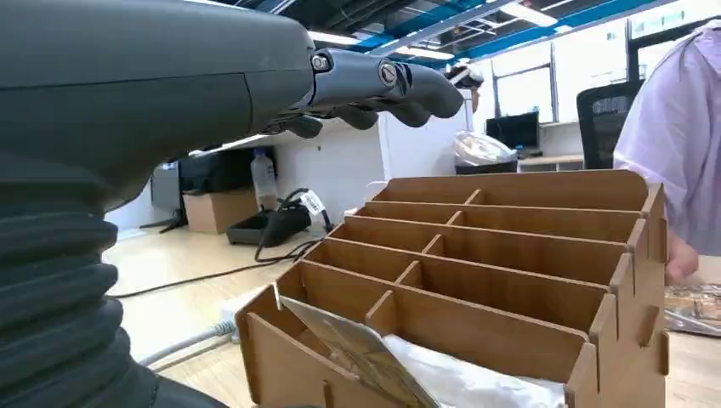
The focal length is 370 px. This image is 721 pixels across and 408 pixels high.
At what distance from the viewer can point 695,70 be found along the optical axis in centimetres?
60.0

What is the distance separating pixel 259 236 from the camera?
33.55 inches

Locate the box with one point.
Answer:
(510, 272)

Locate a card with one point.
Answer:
[361,354]
